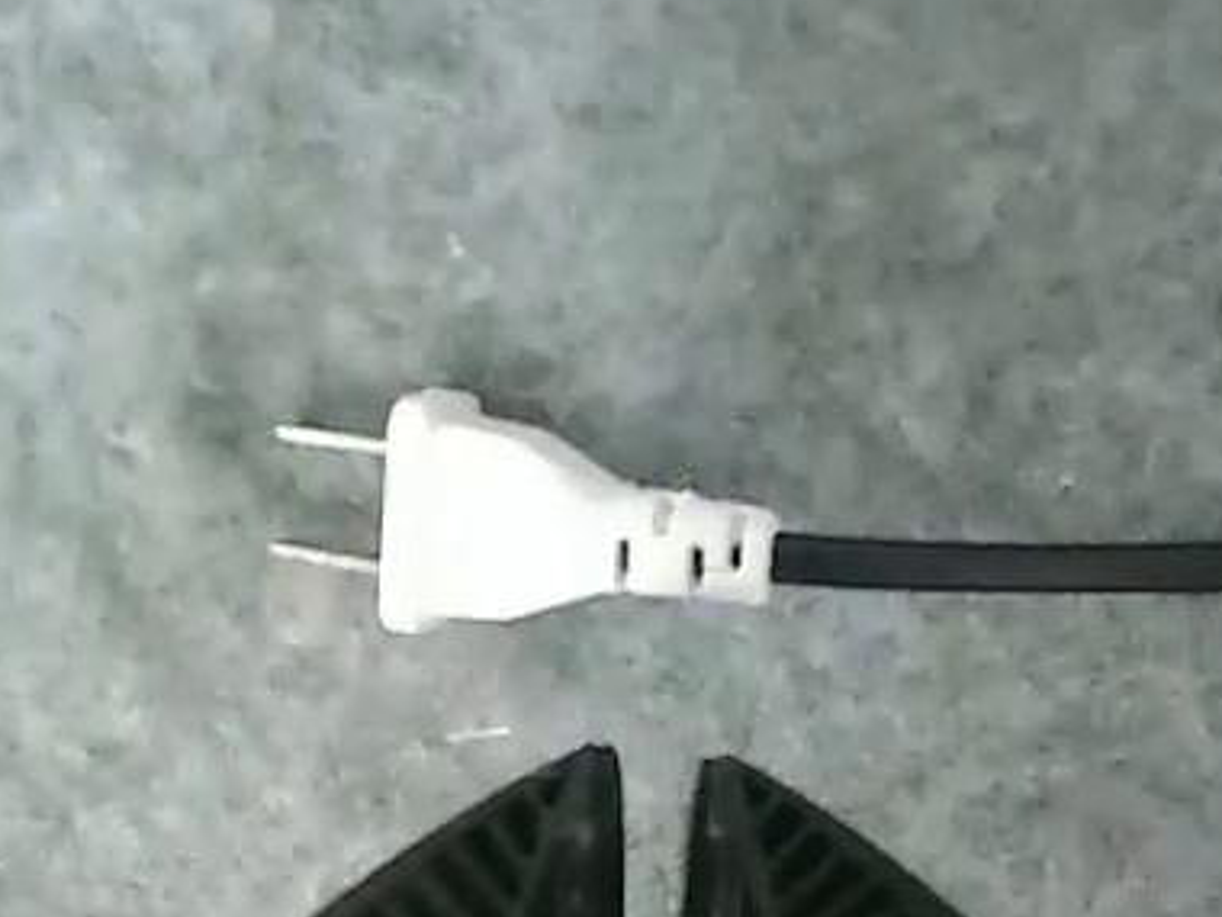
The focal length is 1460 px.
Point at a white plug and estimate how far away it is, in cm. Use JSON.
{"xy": [506, 526], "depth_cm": 14.7}
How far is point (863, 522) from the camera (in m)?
0.158
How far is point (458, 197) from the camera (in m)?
0.153
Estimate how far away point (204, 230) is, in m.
0.156
